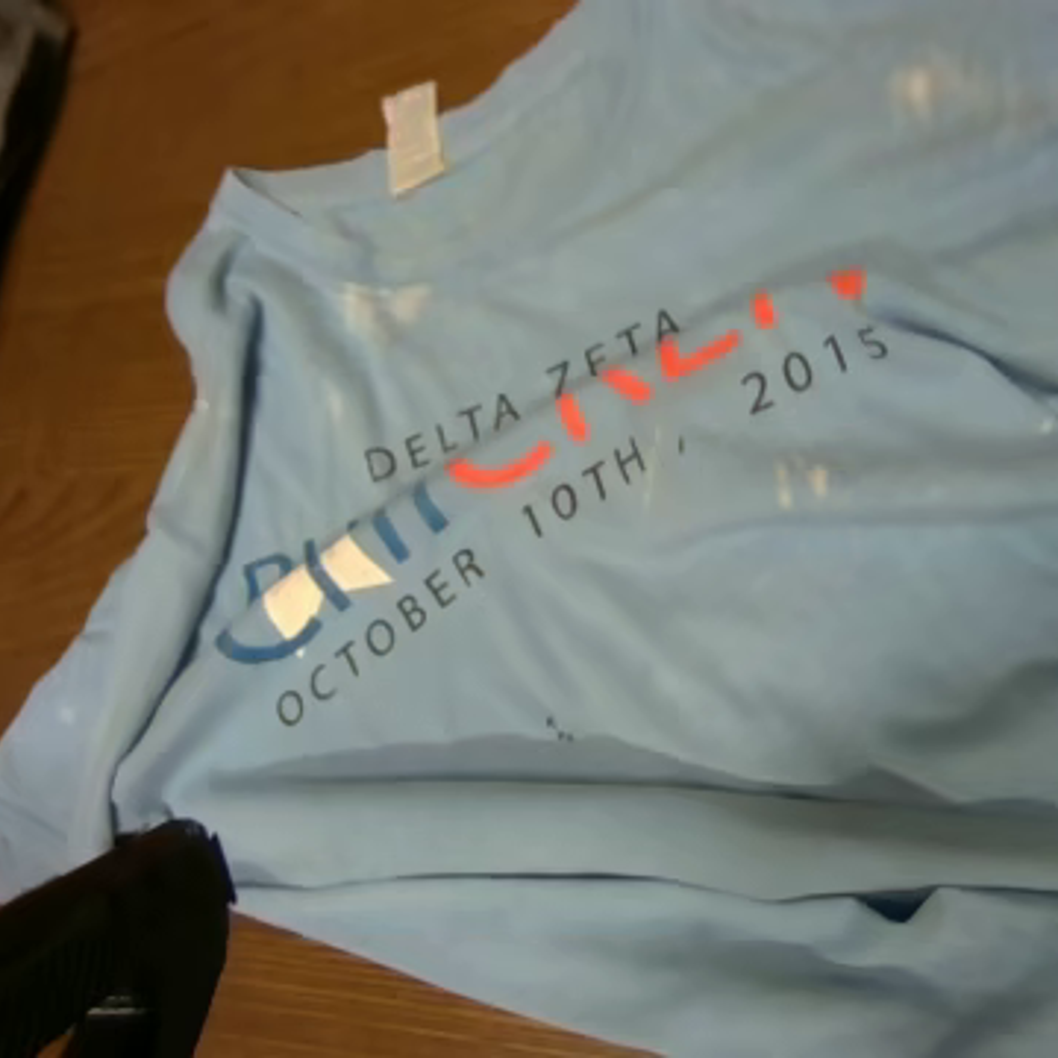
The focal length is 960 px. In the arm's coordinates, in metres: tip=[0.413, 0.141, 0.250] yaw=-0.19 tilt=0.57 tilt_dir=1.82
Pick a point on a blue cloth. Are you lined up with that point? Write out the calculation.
Blue cloth: at (683, 733)
Going straight down, the gripper lands at: (862, 682)
Gap right in the image: about -0.067 m
Gap up in the image: about -0.021 m
Image right, in the arm's axes = (cos(yaw), sin(yaw)) = (cos(-0.19), sin(-0.19)) = (0.982, -0.189)
Image up, in the arm's axes = (-sin(yaw), cos(yaw)) = (0.189, 0.982)
Move = gap right * image right + gap up * image up = -0.067 * (0.982, -0.189) + (-0.021) * (0.189, 0.982) = (-0.070, -0.008) m
New position = tip + move = (0.413, 0.141) + (-0.070, -0.008) = (0.343, 0.133) m
Length of the move = sqrt((-0.070)^2 + (-0.008)^2) = 0.070 m
Lined up (within 0.02 m)? 0.070 >= 0.02, so no
